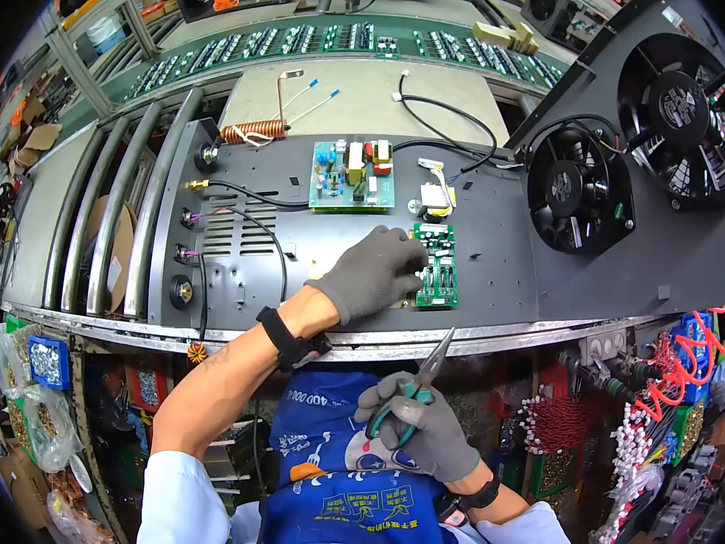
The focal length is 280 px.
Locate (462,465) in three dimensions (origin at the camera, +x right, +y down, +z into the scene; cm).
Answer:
(10.8, 21.5, 24.0)

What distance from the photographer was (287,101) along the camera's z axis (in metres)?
0.48

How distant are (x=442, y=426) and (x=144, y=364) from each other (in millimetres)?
901

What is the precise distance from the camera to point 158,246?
0.30 m

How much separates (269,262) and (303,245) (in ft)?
0.18

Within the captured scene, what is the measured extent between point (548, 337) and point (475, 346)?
14.0 centimetres

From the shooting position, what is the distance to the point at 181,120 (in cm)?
48.5

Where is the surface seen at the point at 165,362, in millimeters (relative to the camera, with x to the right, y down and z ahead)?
(-605, 270, 663)

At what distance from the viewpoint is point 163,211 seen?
12.32 inches

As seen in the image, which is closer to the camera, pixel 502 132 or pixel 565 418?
pixel 502 132

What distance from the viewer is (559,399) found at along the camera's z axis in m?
0.61

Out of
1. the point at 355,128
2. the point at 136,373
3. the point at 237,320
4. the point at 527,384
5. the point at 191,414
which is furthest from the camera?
the point at 527,384

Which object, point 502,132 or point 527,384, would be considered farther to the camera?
point 527,384

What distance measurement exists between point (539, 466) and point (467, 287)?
798 millimetres

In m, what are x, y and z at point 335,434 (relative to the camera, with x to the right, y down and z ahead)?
(-0.045, 0.257, 0.389)

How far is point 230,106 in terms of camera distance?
0.48m

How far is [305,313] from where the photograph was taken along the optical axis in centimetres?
27.5

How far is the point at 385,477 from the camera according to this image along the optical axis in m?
0.29

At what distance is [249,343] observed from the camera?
0.26 meters

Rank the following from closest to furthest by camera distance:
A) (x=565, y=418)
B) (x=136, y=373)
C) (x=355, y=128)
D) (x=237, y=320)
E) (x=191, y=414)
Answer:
1. (x=191, y=414)
2. (x=237, y=320)
3. (x=355, y=128)
4. (x=565, y=418)
5. (x=136, y=373)

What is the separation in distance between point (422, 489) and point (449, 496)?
44 millimetres

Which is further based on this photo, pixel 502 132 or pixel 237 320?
pixel 502 132

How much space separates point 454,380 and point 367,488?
2.955 ft
